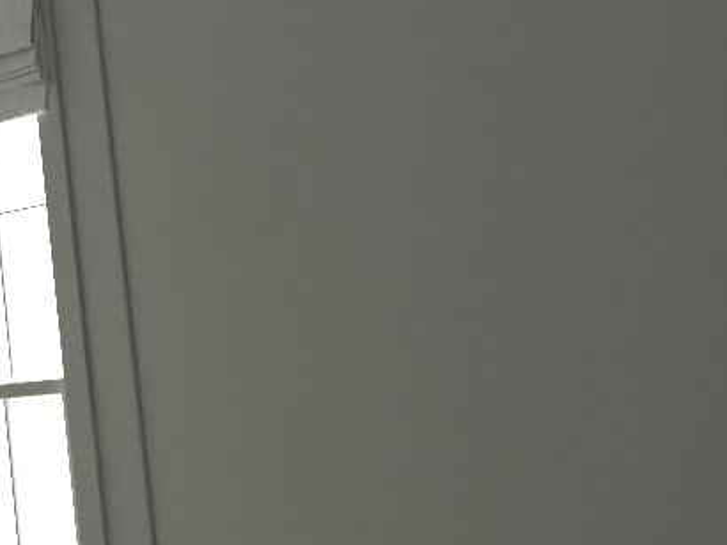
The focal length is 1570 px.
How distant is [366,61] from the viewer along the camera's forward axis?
3.17m

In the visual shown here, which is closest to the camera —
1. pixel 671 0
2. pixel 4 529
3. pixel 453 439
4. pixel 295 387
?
pixel 671 0

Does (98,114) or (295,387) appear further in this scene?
(98,114)

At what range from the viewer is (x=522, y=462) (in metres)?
3.01

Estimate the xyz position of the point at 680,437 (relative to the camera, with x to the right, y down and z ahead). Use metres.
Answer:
(0.52, 0.27, 2.85)

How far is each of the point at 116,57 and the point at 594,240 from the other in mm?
1221

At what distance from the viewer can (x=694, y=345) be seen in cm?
283

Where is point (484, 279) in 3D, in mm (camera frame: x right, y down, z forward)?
(220, 11, 3041)

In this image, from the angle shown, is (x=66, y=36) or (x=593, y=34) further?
(x=66, y=36)

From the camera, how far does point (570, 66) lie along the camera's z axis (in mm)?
2929

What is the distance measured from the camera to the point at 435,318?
10.2 feet

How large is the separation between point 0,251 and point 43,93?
1.48ft

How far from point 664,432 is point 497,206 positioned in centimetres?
49

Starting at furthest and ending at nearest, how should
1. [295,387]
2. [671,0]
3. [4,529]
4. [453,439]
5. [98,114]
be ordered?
[4,529], [98,114], [295,387], [453,439], [671,0]

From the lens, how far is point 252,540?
11.0 feet

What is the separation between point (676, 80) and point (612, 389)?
0.55 meters

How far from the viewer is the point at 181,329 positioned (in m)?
3.46

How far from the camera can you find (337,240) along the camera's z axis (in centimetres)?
322

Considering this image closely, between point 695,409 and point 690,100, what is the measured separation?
52 centimetres

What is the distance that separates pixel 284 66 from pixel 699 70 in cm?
87

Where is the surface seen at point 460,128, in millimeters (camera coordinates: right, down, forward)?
(179, -274, 3057)

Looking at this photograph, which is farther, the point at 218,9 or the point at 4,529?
the point at 4,529

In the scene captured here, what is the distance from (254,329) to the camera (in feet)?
11.0
